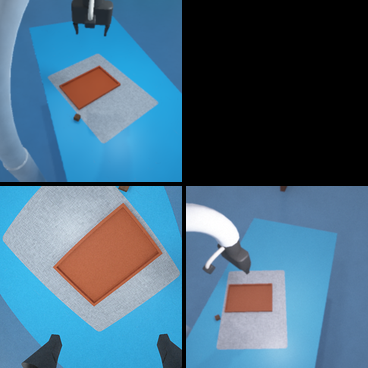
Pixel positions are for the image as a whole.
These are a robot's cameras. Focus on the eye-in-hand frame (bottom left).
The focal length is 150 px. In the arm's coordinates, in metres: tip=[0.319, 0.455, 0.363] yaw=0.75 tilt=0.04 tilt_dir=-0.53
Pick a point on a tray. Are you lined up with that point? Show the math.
Tray: at (108, 255)
Going straight down, the gripper lands at: (107, 257)
Gap right in the image ≈ 0.000 m
Gap up in the image ≈ 0.006 m
Image right, in the arm's axes = (cos(yaw), sin(yaw)) = (cos(0.75), sin(0.75)) = (0.732, 0.682)
Image up, in the arm's axes = (-sin(yaw), cos(yaw)) = (-0.682, 0.732)
Move = gap right × image right + gap up × image up = 0.000 × (0.732, 0.682) + 0.006 × (-0.682, 0.732) = (-0.004, 0.004) m
Goal = tip + move = (0.319, 0.455) + (-0.004, 0.004) = (0.315, 0.459) m
Distance to move = √((-0.004)² + 0.004²) = 0.006 m
Lined up (within 0.02 m)? 0.006 < 0.02, so yes
